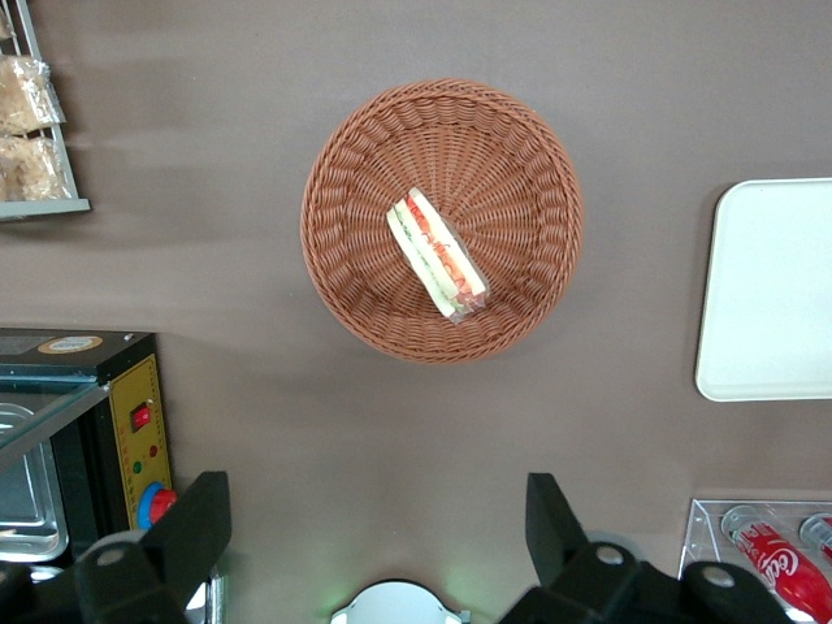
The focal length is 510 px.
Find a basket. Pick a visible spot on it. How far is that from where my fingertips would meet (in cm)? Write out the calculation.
Where the fingertips would meet: pixel (382, 480), depth ≈ 16.3 cm
Basket: pixel (458, 139), depth ≈ 53.8 cm
Forward = object depth − fingertip depth = 53.8 − 16.3 = 37.5 cm
Right of the fingertips ≈ 5.4 cm
Down from the fingertips ≈ -24.4 cm
Straight-line distance = √(forward² + right² + down²) = √(37.5² + 5.4² + (-24.4)²) = 45.1 cm
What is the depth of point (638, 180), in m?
0.56
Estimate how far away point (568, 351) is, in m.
0.62
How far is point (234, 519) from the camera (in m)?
0.69
